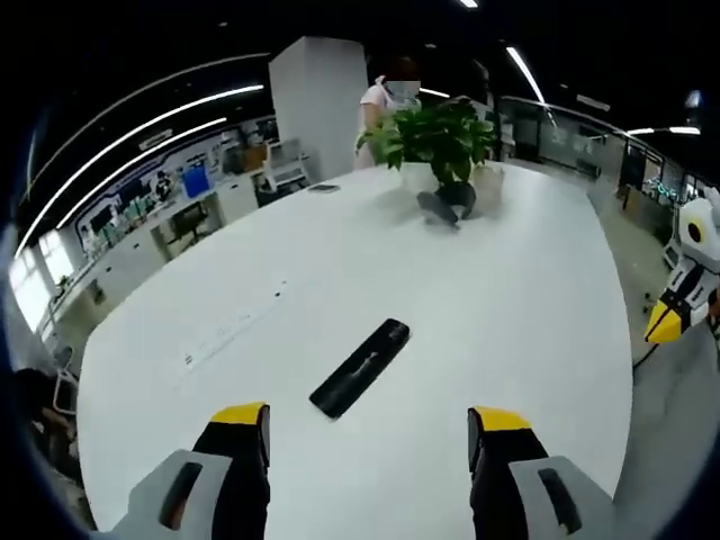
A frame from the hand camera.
Query: What's the camera depth reading for the remote control at column 360, row 366? No need to be exact.
Result: approximately 27 centimeters
Query: the remote control at column 360, row 366, width
No need to be exact.
Result: approximately 4 centimeters
